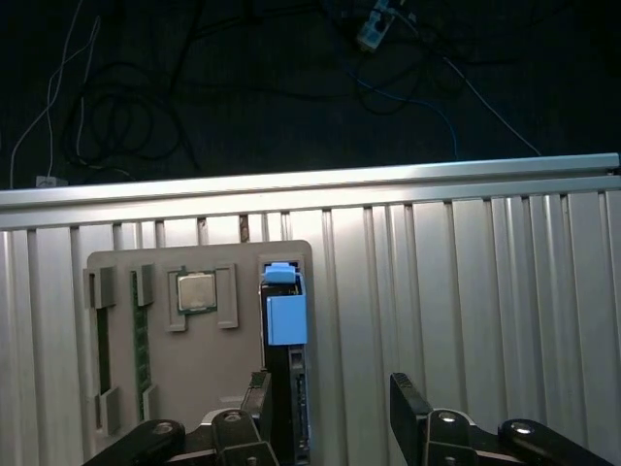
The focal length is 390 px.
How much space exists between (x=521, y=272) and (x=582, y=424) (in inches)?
6.36

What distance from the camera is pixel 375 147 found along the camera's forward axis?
1222 millimetres

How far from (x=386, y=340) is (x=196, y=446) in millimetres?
289

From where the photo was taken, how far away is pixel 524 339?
1.226 ft

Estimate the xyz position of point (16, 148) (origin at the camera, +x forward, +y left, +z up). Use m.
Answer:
(1.181, 0.914, 0.280)

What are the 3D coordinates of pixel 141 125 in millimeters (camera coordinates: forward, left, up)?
(1193, 530, 351)

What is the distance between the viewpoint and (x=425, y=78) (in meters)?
1.232

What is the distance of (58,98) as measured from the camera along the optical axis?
3.904 feet

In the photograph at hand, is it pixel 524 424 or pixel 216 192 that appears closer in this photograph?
pixel 524 424

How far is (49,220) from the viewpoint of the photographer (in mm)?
358

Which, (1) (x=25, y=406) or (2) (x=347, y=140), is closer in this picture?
(1) (x=25, y=406)

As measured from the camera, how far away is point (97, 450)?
0.348 metres

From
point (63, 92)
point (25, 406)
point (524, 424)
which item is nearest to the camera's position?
point (524, 424)

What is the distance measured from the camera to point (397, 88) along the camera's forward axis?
122.7cm

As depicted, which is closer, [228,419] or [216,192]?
[228,419]

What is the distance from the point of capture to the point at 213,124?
119.9 cm

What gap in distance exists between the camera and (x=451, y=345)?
37.0 cm

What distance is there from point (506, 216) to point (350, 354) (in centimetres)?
20.4

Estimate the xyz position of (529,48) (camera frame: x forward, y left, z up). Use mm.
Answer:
(1247, -719, 625)

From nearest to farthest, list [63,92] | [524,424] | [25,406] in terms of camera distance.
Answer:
[524,424]
[25,406]
[63,92]

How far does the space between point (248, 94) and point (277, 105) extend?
3.72 inches

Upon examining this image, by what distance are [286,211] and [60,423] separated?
289 millimetres

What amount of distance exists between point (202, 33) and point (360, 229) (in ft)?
3.672
